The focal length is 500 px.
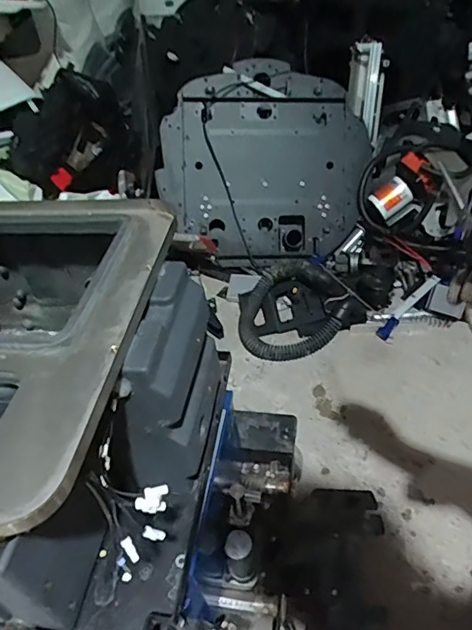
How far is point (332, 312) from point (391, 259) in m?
0.205

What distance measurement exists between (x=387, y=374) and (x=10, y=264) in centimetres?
78.3

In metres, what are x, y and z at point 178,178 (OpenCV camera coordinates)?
(-0.141, -0.336, 1.226)

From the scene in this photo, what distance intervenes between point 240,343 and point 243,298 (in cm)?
13.0

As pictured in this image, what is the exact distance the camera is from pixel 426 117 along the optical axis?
1196mm

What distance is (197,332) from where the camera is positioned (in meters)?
0.502

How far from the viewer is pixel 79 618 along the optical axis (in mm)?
477

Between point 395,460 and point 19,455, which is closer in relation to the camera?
point 19,455

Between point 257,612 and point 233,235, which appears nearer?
point 257,612

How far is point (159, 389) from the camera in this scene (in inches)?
16.87

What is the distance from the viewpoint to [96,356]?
1.371 ft

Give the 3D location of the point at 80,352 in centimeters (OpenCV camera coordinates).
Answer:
(-13.3, 3.2, 42.3)

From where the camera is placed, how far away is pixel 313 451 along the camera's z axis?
3.230 ft

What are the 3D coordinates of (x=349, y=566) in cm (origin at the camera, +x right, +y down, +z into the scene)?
(16.6, 36.9, 72.7)

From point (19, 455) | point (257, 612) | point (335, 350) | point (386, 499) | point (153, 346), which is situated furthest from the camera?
point (335, 350)

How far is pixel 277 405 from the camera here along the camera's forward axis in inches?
42.41

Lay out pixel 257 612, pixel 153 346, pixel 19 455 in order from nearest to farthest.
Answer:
pixel 19 455
pixel 153 346
pixel 257 612

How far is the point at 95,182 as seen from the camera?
4.397 feet

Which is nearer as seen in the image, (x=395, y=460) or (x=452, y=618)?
(x=452, y=618)

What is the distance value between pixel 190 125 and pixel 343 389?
71.1cm

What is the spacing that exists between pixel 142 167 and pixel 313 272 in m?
0.584

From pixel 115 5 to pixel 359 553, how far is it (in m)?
2.149

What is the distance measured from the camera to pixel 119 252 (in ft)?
1.669
